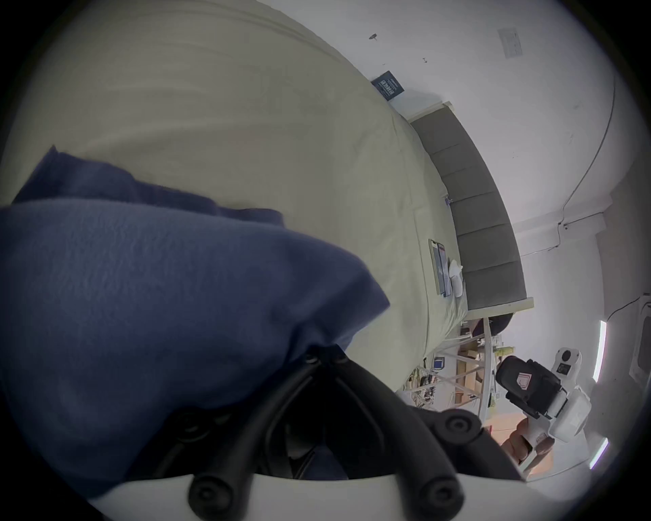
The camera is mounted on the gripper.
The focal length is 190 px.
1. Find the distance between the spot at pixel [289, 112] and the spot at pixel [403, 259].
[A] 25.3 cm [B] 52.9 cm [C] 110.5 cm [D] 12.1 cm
A
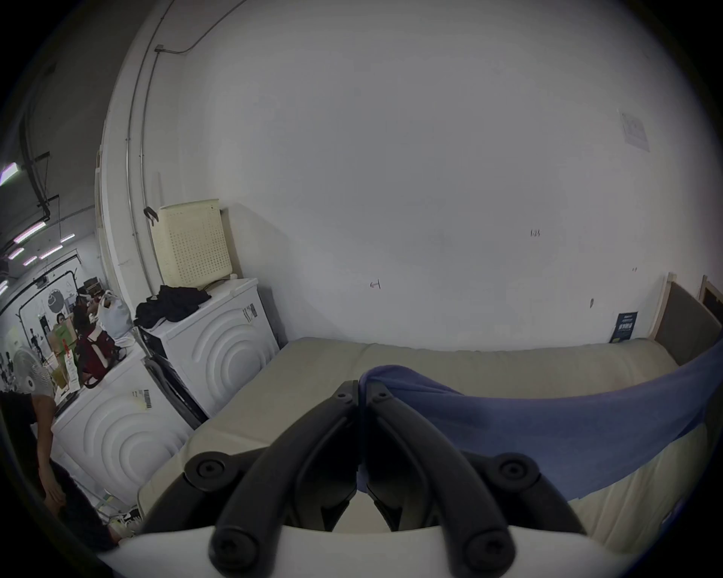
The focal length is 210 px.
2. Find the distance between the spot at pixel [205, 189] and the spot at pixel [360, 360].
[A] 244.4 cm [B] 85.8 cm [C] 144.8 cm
C
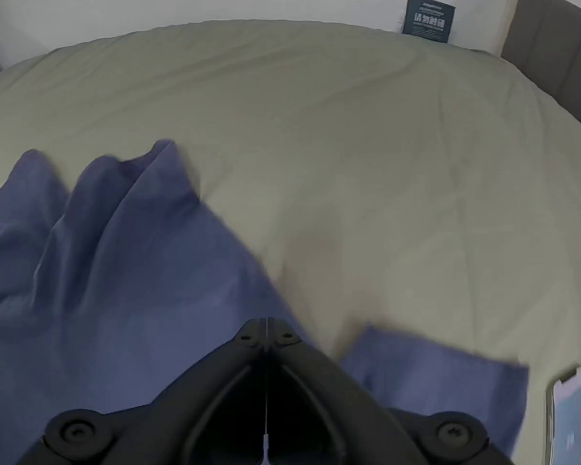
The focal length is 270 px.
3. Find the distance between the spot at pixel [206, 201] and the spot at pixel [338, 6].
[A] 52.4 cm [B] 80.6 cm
B
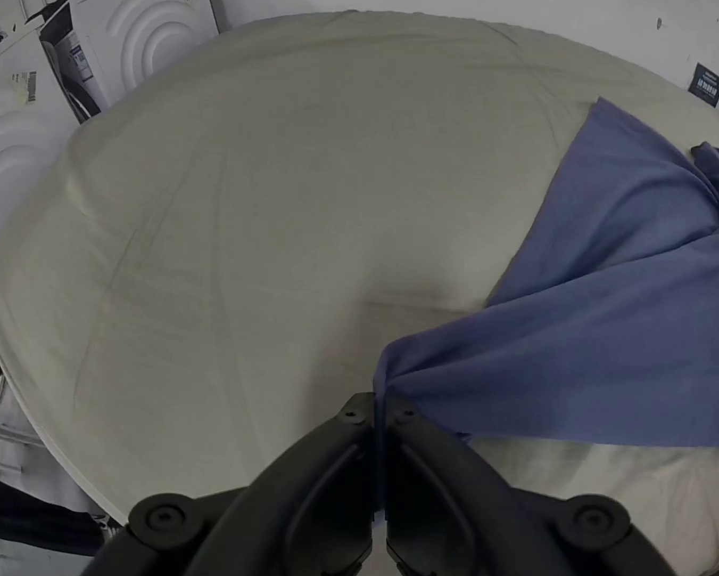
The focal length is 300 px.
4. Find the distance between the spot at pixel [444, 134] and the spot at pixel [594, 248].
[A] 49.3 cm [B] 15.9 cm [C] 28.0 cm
B
